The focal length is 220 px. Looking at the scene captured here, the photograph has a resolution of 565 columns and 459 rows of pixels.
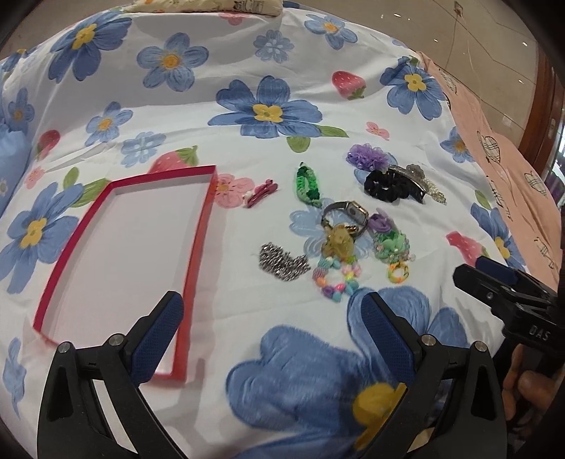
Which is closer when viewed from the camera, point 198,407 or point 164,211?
point 198,407

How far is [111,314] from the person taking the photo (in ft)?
0.571

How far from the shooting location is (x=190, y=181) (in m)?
0.326

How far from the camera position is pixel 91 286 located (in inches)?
7.58

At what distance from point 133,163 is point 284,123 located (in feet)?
1.169

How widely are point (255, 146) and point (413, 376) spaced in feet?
1.327

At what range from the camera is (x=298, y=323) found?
179 mm

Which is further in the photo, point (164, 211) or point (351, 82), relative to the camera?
point (351, 82)

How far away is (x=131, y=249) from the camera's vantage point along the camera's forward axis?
237mm

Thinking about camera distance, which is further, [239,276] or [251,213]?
[251,213]

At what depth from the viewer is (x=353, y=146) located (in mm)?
396

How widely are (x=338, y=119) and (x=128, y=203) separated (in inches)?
21.06

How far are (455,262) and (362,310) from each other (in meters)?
0.233

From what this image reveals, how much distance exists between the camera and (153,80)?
1.258 ft

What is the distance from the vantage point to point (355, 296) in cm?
19.9

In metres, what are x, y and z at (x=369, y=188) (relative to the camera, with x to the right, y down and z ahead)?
(0.152, -0.070, 0.315)

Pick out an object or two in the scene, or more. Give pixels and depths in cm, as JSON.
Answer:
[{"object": "empty red tray", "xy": [198, 226], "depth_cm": 22.1}, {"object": "floral bedsheet", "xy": [198, 106], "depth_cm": 46.4}]

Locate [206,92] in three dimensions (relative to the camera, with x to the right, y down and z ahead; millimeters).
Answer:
(-169, -355, 453)
